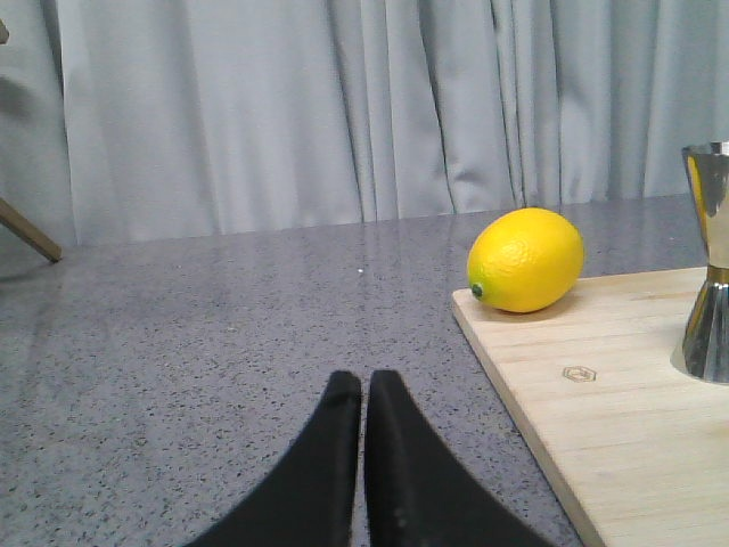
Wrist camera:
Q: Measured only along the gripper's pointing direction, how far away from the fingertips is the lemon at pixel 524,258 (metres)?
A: 0.232 m
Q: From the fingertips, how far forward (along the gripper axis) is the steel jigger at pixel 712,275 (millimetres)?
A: 164 mm
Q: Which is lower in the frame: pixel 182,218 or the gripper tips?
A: the gripper tips
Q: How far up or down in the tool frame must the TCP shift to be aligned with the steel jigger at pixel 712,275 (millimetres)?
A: 40 mm down
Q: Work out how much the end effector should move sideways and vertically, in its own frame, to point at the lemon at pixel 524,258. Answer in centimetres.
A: 10.4 cm to the right, then 5.7 cm down
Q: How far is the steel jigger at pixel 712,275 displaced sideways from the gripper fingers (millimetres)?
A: 178 mm to the right
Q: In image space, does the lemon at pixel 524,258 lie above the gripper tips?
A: yes
